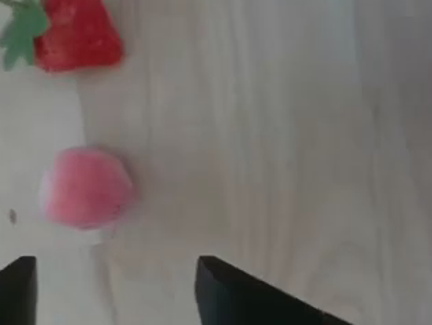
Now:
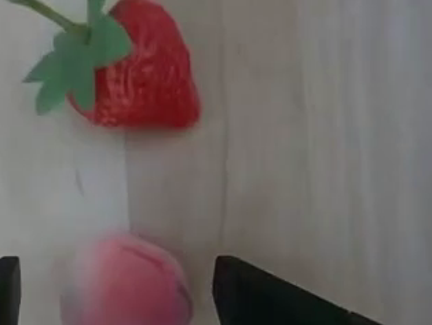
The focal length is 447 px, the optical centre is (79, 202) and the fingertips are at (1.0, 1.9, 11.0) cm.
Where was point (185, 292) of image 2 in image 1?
[124, 184]
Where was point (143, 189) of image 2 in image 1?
[94, 112]
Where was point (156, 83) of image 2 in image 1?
[79, 39]
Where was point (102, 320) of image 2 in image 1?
[69, 207]
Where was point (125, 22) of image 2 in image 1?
out of view
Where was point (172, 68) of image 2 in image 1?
[91, 24]
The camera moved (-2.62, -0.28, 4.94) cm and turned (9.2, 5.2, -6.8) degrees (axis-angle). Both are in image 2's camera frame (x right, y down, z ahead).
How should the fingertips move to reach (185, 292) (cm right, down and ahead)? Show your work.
In image 1: (124, 184)
Lens distortion: small
Without the rotation = (124, 184) rotated by (-9.2, -5.2, 6.8) degrees = (81, 259)
Disparity in x = 81 - 185 = -104 px
Pixels from centre = 81 - 79 = 2 px
Depth = (focal length * move right - pixels from centre * move ahead) / disparity = (447 * (-2.62) - 2 * 4.94) / (-104) = (-1171.14 - 9.88) / (-104) = -1181.02 / (-104) = 11.4 cm
Right of the camera = (x - centre x) * depth / focal length = (185 - 79) * 11.4 / 447 = 2.7 cm
Down from the camera = (y - centre y) * depth / focal length = (292 - 202) * 11.4 / 447 = 2.3 cm
From the fingertips = (right, down, depth) - fingertips = (2.7, 2.3, 11.4) - (1.0, 1.9, 11.0) = (1.7, 0.4, 0.4) cm
Between the fingers? yes
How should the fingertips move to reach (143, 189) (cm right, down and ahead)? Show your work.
In image 1: (94, 112)
Lens distortion: small
Without the rotation = (94, 112) rotated by (-9.2, -5.2, 6.8) degrees = (60, 185)
Disparity in x = 60 - 143 = -83 px
Pixels from centre = 60 - 79 = -19 px
Depth = (focal length * move right - pixels from centre * move ahead) / disparity = (447 * (-2.62) - (-19) * 4.94) / (-83) = (-1171.14 - (-93.86)) / (-83) = -1077.28 / (-83) = 13.0 cm
Right of the camera = (x - centre x) * depth / focal length = (143 - 79) * 13.0 / 447 = 1.9 cm
Down from the camera = (y - centre y) * depth / focal length = (189 - 202) * 13.0 / 447 = -0.4 cm
From the fingertips = (right, down, depth) - fingertips = (1.9, -0.4, 13.0) - (1.0, 1.9, 11.0) = (0.9, -2.3, 2.0) cm
Between the fingers? no
